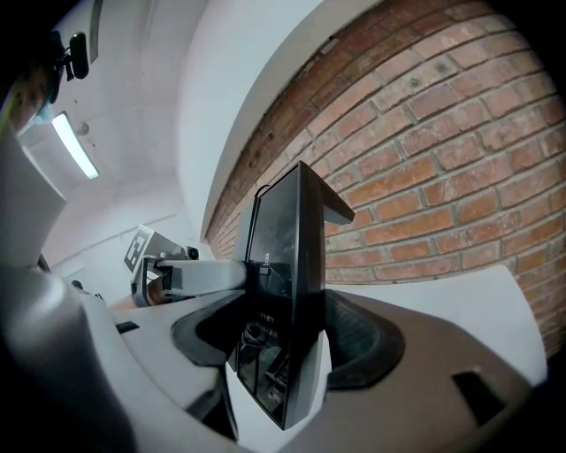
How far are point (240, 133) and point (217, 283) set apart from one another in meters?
0.552

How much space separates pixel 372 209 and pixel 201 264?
0.375 metres

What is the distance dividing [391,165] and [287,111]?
1.226ft

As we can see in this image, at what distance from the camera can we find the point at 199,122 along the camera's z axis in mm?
613

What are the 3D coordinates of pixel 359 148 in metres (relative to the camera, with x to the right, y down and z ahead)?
(0.189, -0.196, 0.283)

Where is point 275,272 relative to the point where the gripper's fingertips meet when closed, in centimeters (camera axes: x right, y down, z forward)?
(0.1, -2.0, -1.4)

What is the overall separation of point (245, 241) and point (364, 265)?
394mm

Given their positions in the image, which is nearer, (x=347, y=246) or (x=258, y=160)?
(x=347, y=246)

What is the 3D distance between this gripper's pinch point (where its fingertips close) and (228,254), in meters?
1.542

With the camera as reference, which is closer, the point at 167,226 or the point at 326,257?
the point at 326,257

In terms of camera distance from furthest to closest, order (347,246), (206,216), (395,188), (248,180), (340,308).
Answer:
1. (206,216)
2. (248,180)
3. (347,246)
4. (395,188)
5. (340,308)

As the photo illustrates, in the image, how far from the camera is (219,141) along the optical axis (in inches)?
19.17

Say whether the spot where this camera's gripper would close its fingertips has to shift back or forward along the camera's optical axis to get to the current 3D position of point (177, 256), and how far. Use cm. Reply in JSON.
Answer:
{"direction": "forward", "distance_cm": 4.0}

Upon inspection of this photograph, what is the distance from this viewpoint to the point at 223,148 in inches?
19.12

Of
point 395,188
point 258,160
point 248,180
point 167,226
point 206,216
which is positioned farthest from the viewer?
point 167,226

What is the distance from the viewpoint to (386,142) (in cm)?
23.4

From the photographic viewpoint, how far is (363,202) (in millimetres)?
322

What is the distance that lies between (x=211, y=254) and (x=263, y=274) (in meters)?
2.856

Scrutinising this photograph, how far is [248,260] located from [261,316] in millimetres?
46

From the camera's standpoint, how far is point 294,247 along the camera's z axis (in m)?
0.086

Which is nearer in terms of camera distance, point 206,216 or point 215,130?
point 215,130

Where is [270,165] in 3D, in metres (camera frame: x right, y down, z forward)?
(-0.059, -0.256, 0.531)

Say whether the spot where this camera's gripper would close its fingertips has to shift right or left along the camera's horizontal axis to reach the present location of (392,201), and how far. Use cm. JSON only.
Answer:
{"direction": "right", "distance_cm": 26.7}

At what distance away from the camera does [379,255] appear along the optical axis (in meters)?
0.328

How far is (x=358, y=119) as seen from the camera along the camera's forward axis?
25.6 centimetres

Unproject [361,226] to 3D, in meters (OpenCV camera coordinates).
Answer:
(0.217, 0.000, 0.347)

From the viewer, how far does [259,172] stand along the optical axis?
1.951ft
